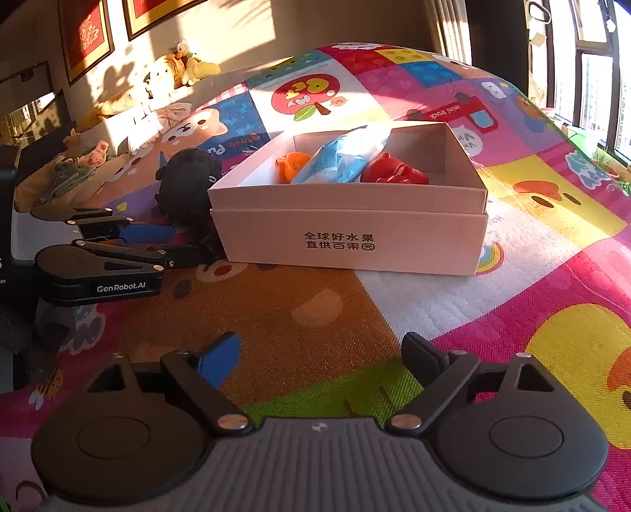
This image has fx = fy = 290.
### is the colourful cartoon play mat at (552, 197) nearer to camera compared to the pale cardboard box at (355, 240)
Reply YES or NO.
NO

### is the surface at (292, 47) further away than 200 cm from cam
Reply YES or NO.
NO

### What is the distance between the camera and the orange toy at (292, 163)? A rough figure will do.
31 cm

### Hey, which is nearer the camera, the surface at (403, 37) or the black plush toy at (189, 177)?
the black plush toy at (189, 177)

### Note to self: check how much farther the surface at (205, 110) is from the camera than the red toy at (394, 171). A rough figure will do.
26 cm

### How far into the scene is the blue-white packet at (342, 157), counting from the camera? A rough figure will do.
25 cm

